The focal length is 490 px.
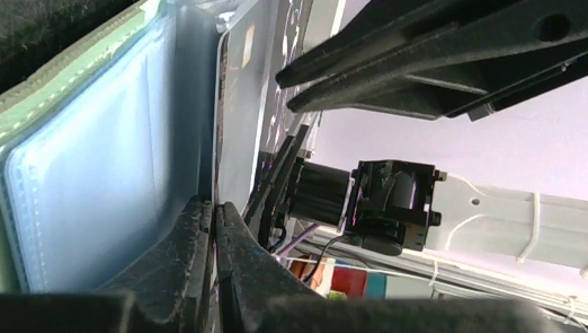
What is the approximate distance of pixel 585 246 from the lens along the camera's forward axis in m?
0.465

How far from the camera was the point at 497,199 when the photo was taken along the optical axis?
1.584 ft

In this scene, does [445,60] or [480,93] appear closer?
[445,60]

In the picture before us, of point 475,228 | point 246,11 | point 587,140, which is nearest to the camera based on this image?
point 246,11

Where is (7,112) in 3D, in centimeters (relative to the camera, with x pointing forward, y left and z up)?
(5.9, 3.8, 0.7)

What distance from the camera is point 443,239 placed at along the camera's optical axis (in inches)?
18.73

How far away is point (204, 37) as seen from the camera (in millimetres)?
113

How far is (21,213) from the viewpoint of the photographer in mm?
64

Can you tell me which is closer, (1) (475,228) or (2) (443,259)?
(1) (475,228)

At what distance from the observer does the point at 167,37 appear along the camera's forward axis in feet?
0.351

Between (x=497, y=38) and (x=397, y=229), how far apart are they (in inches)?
13.27

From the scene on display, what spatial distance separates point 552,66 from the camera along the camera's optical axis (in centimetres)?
18.2

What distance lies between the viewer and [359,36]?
0.533ft

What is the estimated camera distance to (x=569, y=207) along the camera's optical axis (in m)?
0.479

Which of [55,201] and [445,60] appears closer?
[55,201]

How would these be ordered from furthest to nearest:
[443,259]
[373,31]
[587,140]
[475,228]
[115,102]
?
1. [443,259]
2. [587,140]
3. [475,228]
4. [373,31]
5. [115,102]

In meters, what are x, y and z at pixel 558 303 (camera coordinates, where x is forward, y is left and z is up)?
(0.864, -0.422, -0.220)

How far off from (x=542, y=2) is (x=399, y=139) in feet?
2.105

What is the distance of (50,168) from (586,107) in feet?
2.565

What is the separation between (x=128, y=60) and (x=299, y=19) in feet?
0.970

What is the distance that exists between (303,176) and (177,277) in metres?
0.438

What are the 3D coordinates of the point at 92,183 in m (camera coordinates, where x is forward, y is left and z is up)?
(0.083, 0.036, -0.003)

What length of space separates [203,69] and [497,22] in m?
0.097
